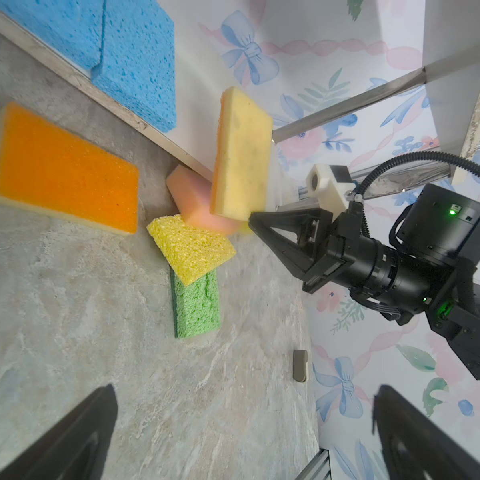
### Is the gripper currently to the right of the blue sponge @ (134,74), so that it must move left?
Yes

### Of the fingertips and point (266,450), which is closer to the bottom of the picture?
Point (266,450)

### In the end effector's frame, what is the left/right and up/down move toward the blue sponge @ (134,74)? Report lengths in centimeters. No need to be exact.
9 centimeters to the left, 11 centimeters up

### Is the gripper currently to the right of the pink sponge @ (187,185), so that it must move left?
Yes

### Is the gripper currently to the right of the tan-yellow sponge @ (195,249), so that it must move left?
Yes

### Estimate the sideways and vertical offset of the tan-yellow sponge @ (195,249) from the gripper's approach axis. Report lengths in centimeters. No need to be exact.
5 centimeters to the left, 6 centimeters down

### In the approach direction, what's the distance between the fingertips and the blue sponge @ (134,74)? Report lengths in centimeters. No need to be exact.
20 centimeters

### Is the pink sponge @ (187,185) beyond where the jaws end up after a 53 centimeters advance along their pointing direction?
No

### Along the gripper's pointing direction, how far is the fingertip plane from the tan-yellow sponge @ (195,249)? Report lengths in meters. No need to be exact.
0.22 meters

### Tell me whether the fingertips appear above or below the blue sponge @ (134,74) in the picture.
Below

